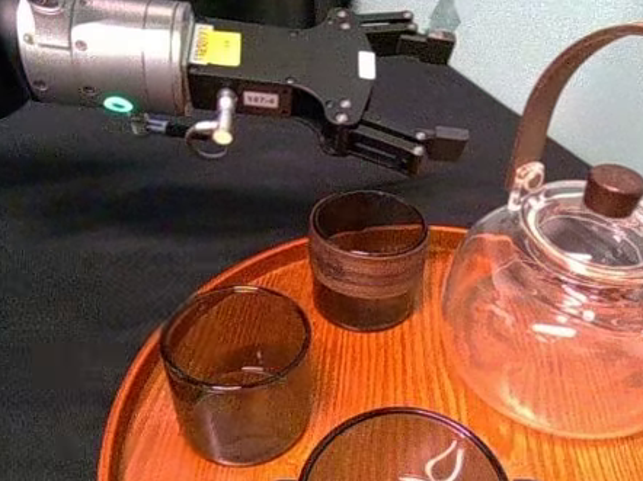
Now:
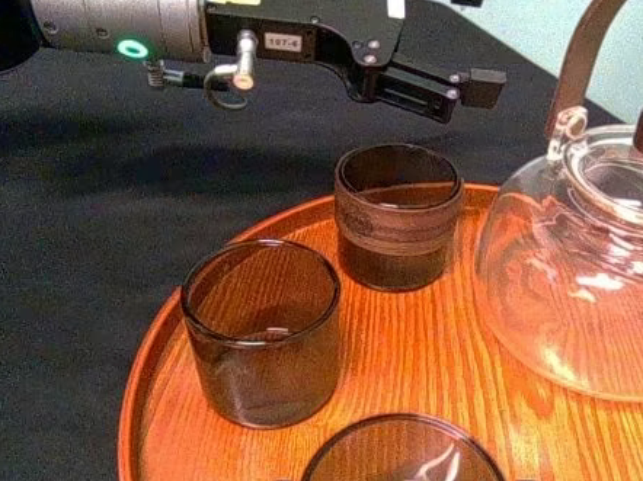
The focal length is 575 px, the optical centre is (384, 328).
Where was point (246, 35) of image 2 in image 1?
[226, 93]
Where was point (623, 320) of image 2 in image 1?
[578, 362]
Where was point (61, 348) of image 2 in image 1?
[42, 386]
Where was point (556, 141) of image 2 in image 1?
[515, 193]
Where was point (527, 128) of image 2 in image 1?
[491, 170]
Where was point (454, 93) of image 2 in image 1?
[420, 150]
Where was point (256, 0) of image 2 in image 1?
[236, 62]
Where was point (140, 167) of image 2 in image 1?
[122, 206]
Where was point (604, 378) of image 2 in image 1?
[562, 416]
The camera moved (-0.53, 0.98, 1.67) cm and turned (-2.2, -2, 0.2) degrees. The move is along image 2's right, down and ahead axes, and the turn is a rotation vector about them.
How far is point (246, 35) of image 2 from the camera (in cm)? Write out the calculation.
In image 1: (226, 93)
Lens distortion: small
With the camera's turn undone = (226, 93) rotated by (2.2, 2, -0.2) degrees = (244, 70)
Disparity in y = 70 - 35 = 35 px
Pixels from centre = 70 - 328 = -258 px
Depth = (focal length · move down - pixels from centre · move ahead) / disparity = (575 · 0.98 - (-258) · 1.67) / 35 = (563.5 - (-430.86)) / 35 = 994.36 / 35 = 28.4 cm
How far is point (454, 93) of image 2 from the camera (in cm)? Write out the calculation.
In image 1: (420, 150)
Lens distortion: small
With the camera's turn undone = (420, 150) rotated by (2.2, 2, -0.2) degrees = (440, 125)
Disparity in y = 125 - 93 = 32 px
Pixels from centre = 125 - 328 = -203 px
Depth = (focal length · move down - pixels from centre · move ahead) / disparity = (575 · 0.98 - (-203) · 1.67) / 32 = (563.5 - (-339.01)) / 32 = 902.51 / 32 = 28.2 cm
